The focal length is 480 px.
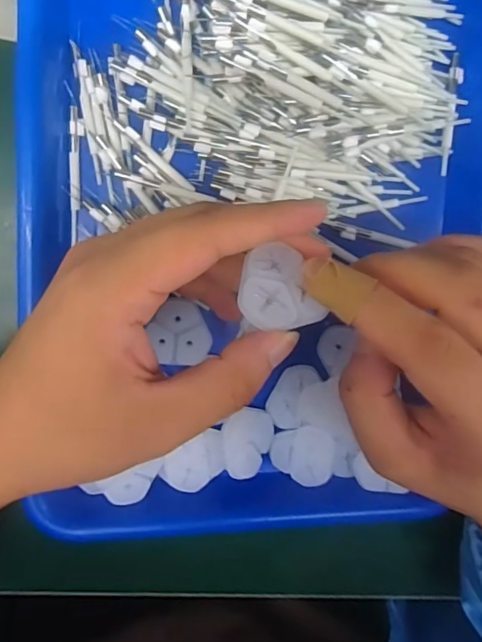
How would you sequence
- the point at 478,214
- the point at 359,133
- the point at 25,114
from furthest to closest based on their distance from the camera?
1. the point at 478,214
2. the point at 359,133
3. the point at 25,114

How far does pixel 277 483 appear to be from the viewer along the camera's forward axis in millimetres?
289

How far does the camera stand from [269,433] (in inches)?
11.06

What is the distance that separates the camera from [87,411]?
170 millimetres

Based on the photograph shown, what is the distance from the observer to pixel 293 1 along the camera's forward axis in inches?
8.21

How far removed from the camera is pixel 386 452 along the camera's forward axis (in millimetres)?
209

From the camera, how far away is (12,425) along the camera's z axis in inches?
6.89

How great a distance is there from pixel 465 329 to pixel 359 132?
0.117 metres

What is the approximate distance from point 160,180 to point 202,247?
0.303 feet

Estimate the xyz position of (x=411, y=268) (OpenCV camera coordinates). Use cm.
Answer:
(6.3, -2.1, 17.6)

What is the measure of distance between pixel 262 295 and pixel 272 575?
221mm

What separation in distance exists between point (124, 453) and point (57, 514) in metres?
0.108

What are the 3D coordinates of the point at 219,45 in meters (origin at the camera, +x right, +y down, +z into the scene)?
(-0.010, -0.127, 0.202)

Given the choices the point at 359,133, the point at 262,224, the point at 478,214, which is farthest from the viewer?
the point at 478,214

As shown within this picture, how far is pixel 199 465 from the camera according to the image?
0.886 feet

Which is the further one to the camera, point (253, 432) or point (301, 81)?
point (253, 432)

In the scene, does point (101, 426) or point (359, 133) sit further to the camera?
point (359, 133)

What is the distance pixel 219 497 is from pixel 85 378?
149mm

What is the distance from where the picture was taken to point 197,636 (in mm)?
314

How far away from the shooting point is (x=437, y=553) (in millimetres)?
334

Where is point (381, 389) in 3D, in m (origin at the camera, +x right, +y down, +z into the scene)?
(0.057, 0.026, 0.202)

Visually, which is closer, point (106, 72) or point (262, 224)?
point (262, 224)

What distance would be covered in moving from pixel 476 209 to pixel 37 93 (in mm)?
237
